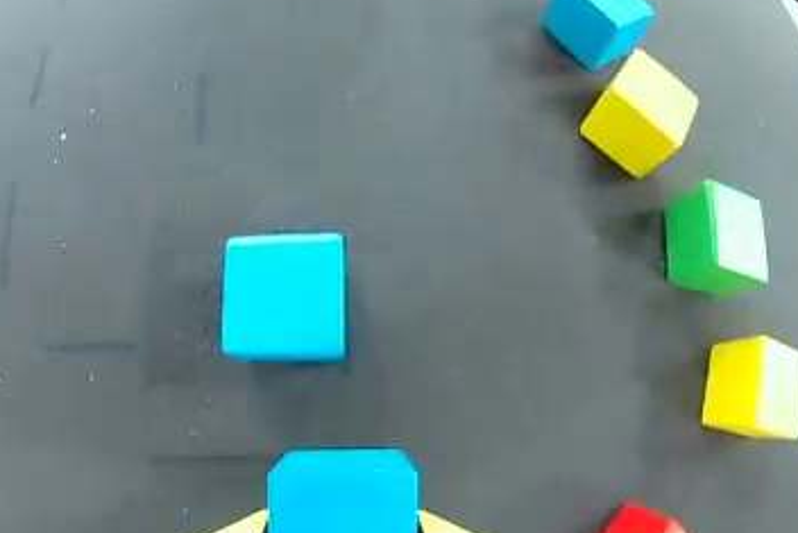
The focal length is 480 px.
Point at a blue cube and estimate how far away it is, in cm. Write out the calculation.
Location: (282, 314)
Opposite edges: (283, 234), (283, 359)
Size in the image = 359 − 234 = 125 px
True size ≈ 3.2 cm
Distance from the camera = focal length × true size / size in the image = 480 × 3.2 / 125 = 12.3 cm
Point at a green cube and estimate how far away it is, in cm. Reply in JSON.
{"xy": [715, 223], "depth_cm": 11.7}
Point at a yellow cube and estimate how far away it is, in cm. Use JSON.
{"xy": [640, 121], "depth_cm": 12.5}
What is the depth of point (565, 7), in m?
0.139
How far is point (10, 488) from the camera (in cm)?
14.3
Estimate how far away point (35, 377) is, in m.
0.147
